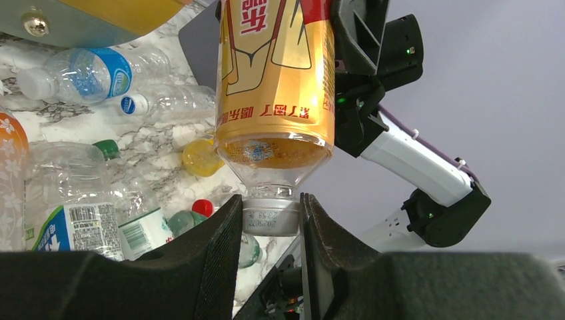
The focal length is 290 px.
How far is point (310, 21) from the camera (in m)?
0.141
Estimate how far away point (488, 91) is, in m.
0.723
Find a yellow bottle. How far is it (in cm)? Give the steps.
Position in the image: (202, 163)
Opposite edges: (194, 140), (208, 176)
Apparent span = sqrt((208 - 194)^2 + (176 - 140)^2) = 39 px
Real span ≈ 6.7 cm
Depth = focal length * real span / apparent span = 290 * 6.7 / 39 = 49.8 cm
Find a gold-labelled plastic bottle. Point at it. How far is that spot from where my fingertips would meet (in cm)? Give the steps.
Where the fingertips would meet: at (270, 199), depth ≈ 14.9 cm
Gold-labelled plastic bottle: at (275, 119), depth ≈ 12.6 cm
Ahead = object depth - fingertip depth = 12.6 - 14.9 = -2.3 cm
Right of the fingertips ≈ 0.3 cm
Down from the fingertips ≈ -3.8 cm
Distance = sqrt(ahead^2 + right^2 + down^2) = sqrt((-2.3)^2 + 0.3^2 + (-3.8)^2) = 4.5 cm
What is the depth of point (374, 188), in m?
0.870
